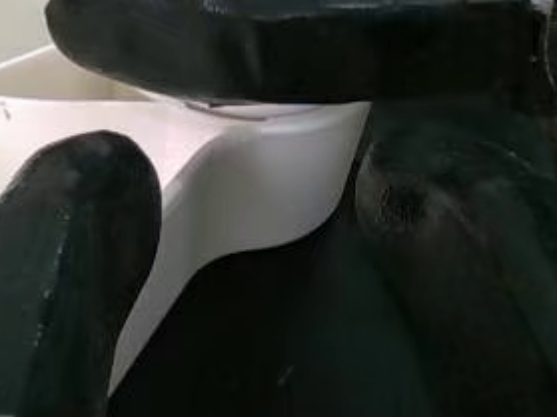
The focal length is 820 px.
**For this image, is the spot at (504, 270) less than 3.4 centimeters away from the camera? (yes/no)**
No

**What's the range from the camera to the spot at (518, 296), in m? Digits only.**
0.069

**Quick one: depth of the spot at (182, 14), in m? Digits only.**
0.110

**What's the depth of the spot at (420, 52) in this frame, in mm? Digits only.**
107

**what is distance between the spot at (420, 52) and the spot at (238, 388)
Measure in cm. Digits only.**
7.4

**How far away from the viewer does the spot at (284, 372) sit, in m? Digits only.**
0.155

